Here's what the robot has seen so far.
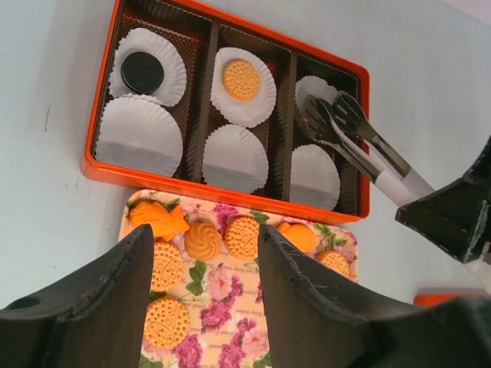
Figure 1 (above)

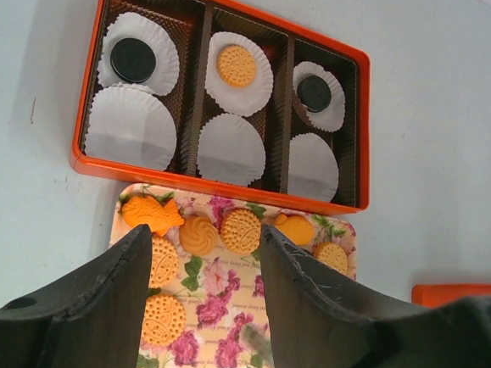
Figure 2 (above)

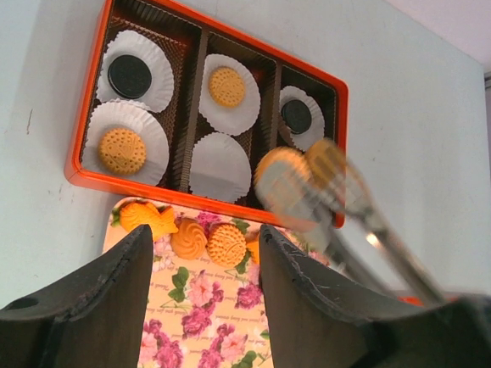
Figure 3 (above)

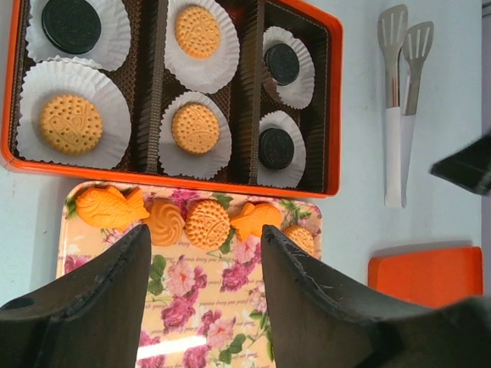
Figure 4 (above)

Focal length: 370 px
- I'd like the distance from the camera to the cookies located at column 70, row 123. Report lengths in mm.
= 277
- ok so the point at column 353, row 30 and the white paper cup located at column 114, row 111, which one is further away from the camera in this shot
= point at column 353, row 30
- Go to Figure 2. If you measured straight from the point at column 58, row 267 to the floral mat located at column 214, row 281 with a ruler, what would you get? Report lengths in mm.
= 152
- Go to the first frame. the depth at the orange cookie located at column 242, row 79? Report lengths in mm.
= 441
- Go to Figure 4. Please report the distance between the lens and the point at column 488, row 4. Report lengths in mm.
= 805
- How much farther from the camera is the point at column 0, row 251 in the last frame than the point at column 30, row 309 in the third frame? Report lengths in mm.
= 194
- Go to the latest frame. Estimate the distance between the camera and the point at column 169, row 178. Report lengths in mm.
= 282
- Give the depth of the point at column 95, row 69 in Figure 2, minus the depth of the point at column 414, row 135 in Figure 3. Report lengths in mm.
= -359
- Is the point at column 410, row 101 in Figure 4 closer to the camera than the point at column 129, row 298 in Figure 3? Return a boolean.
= False
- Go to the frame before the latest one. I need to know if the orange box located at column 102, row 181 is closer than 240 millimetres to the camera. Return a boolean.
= False
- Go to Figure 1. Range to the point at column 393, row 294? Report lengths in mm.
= 510
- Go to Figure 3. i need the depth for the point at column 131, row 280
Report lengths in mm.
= 101
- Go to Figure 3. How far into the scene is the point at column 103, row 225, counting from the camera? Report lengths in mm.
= 349
